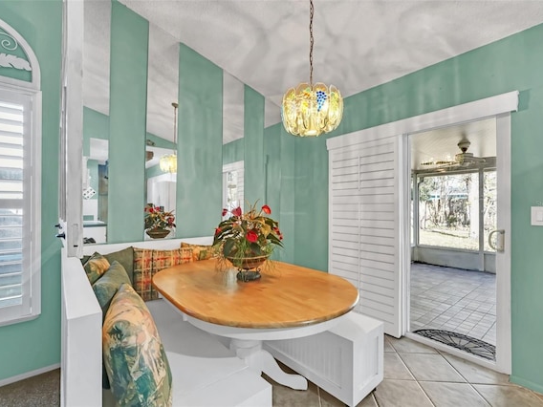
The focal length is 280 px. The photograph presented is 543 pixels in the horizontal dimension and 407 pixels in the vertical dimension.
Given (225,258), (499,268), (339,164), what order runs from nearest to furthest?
1. (225,258)
2. (499,268)
3. (339,164)

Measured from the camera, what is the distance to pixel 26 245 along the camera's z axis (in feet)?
6.40

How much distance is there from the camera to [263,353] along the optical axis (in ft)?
5.81

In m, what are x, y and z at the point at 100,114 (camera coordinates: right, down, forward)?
(-1.36, -0.71, 2.22)

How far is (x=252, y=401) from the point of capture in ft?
3.66

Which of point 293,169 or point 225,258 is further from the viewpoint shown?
point 293,169

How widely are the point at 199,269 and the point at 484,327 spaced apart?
285 centimetres

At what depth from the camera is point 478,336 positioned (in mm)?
2668

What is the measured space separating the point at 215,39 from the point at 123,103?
100 centimetres

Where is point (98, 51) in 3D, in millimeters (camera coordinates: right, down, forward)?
(-1383, -1220, 2233)

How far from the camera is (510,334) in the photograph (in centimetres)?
198

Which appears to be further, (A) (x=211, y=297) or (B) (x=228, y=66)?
(B) (x=228, y=66)

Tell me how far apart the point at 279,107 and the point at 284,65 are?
0.82 m

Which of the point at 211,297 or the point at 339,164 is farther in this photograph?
the point at 339,164

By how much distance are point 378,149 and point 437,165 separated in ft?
11.2

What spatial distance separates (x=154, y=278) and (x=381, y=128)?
2310 mm

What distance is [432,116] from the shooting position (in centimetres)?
234

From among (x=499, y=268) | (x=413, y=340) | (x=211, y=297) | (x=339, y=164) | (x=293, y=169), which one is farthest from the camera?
(x=293, y=169)

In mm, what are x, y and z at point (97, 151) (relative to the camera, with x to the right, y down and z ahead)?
(-1385, -413, 2212)

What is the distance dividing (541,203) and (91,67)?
336cm

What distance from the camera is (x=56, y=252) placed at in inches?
81.5

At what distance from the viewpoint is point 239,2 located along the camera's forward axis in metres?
2.11

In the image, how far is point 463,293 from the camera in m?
3.98
